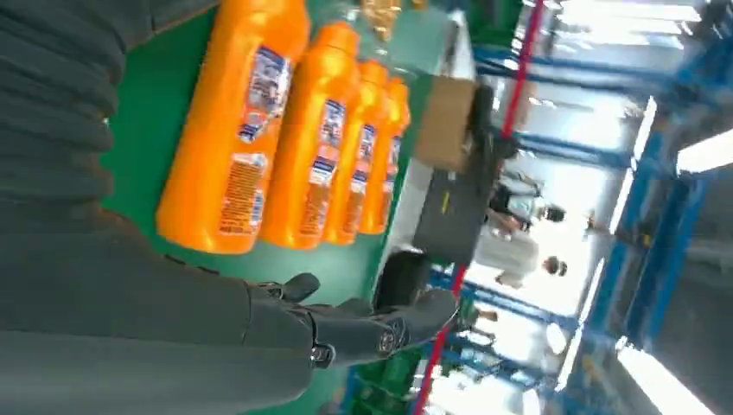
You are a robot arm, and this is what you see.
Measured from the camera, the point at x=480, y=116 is 36.2 in away.
